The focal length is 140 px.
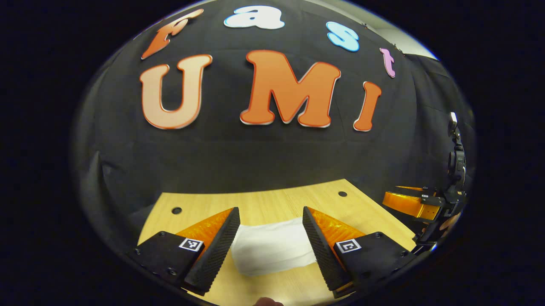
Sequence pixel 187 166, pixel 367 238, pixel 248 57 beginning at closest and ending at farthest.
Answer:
pixel 367 238
pixel 248 57
pixel 187 166

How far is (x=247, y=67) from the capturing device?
0.364 meters

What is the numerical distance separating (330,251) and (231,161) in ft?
1.701

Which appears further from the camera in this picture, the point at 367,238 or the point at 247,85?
the point at 247,85

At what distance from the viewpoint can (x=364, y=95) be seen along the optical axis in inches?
20.59

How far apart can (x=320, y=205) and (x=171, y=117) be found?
0.791 m

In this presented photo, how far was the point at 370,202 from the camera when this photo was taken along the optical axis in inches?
24.02

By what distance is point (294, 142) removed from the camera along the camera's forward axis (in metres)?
0.567

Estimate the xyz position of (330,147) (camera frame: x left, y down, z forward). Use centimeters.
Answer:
(-29.2, -4.8, 63.5)

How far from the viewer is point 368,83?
48.8cm

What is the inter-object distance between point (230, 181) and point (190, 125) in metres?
0.328

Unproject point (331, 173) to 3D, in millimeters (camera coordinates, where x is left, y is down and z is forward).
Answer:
(-354, 118, 746)

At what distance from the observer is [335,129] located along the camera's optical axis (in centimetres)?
58.5

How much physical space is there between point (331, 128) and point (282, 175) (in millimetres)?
345

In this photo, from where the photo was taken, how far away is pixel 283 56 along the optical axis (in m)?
0.362

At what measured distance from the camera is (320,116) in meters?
0.526

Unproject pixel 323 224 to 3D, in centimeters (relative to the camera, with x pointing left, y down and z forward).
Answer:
(-4.8, 7.3, 10.6)

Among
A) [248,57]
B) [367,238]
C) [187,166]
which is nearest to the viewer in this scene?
[367,238]

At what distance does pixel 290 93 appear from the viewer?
1.458ft

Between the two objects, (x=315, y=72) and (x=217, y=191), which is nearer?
(x=315, y=72)

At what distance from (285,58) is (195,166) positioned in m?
0.594

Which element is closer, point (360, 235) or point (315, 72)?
point (360, 235)

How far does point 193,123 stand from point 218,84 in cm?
17.3
